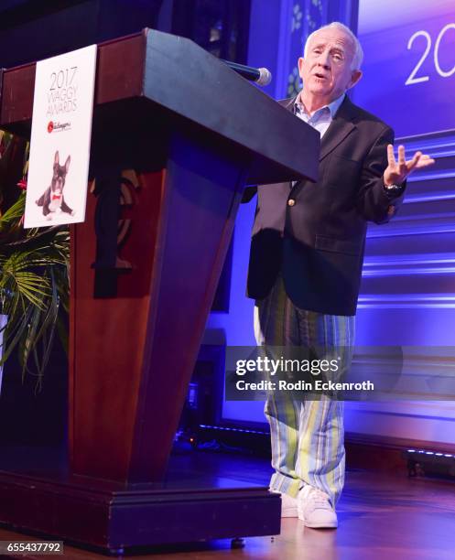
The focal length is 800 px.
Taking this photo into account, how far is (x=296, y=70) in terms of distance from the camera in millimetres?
3576

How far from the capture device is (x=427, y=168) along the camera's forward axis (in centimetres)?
308

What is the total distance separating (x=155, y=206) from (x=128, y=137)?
0.48 ft

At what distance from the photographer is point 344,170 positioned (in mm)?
1979

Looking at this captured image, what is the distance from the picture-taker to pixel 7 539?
1341mm

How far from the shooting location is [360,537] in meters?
1.66

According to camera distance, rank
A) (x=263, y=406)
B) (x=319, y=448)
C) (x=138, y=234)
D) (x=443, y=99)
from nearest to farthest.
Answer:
(x=138, y=234)
(x=319, y=448)
(x=443, y=99)
(x=263, y=406)

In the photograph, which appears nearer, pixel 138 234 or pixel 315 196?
pixel 138 234

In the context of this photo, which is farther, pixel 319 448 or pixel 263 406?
pixel 263 406

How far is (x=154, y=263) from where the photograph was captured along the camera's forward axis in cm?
129

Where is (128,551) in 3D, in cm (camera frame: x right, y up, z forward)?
(-16, -43, 129)

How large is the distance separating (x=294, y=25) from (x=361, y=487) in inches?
81.1

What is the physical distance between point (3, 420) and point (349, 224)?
1342 millimetres

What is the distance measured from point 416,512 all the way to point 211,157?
4.11 ft

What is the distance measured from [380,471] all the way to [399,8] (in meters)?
1.81

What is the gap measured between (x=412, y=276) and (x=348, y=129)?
1.20 metres

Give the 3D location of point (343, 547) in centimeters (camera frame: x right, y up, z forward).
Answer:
(22, -51, 152)

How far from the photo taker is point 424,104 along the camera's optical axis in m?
3.05

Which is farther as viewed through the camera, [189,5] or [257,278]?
[189,5]

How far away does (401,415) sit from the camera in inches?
120

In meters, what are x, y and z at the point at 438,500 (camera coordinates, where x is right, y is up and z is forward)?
(0.66, -0.68, 2.50)

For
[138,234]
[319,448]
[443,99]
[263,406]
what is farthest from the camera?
[263,406]

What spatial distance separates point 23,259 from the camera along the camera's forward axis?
196 centimetres
